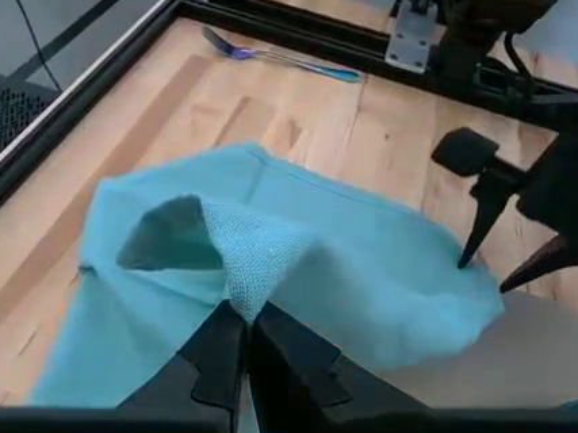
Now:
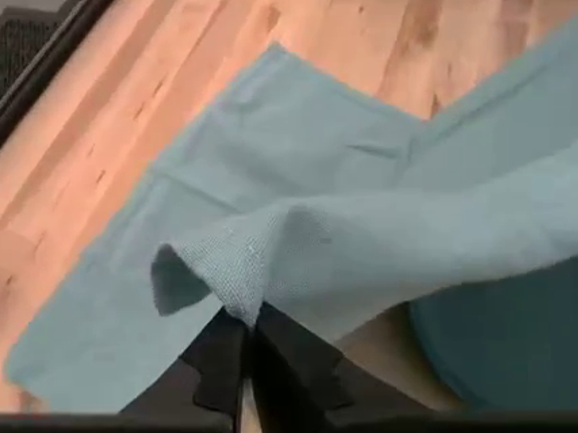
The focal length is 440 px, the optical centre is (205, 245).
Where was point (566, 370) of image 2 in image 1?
out of view
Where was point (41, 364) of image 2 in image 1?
out of view
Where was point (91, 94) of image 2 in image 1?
[81, 197]
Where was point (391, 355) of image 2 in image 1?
out of view
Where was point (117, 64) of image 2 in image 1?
[114, 163]
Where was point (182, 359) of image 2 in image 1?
on the gripper
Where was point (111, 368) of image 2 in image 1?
out of view
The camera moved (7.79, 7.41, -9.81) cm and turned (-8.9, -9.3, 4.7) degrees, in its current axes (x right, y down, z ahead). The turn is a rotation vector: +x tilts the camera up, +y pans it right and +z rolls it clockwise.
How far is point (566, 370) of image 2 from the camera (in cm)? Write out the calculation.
Same point in image 1: out of view, so can't triangulate
Estimated depth: about 32.2 cm
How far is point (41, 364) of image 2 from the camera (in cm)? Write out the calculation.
Same point in image 1: out of view, so can't triangulate
Estimated depth: about 37.4 cm
